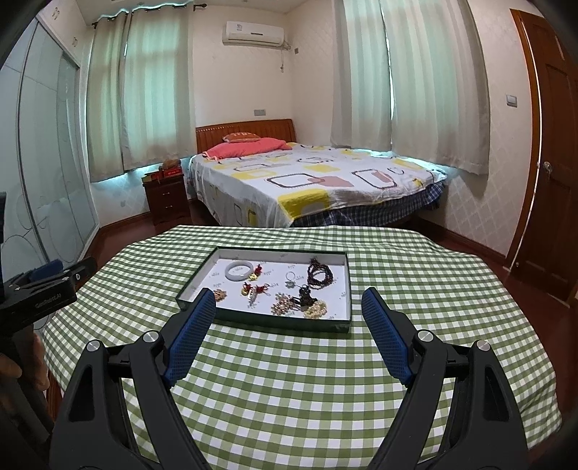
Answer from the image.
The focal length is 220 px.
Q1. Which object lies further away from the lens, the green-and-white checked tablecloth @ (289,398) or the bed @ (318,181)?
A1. bed

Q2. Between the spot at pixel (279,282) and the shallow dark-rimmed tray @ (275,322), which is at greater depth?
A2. spot at pixel (279,282)

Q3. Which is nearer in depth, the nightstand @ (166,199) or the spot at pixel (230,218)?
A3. spot at pixel (230,218)

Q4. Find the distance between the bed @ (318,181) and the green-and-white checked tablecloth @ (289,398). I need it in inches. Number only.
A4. 35.5

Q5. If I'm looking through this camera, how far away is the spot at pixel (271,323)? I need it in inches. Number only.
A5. 14.2

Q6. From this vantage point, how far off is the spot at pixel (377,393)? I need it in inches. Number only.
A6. 9.2

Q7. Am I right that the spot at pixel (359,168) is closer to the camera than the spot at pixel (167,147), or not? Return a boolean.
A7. true

